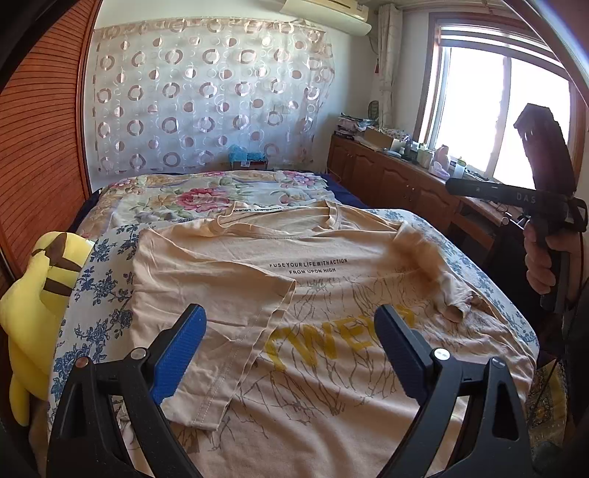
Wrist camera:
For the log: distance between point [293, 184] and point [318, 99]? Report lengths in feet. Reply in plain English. The distance separating point [293, 184] and point [318, 99] is roughly 3.8 feet.
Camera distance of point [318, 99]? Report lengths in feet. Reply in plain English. In camera coordinates, point [318, 99] has a depth of 6.0 feet.
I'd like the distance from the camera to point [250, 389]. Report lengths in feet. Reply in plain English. Looking through the camera, point [250, 389] is about 0.5 feet away.
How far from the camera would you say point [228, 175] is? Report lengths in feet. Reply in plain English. The camera is separated from point [228, 175] by 4.1 feet.
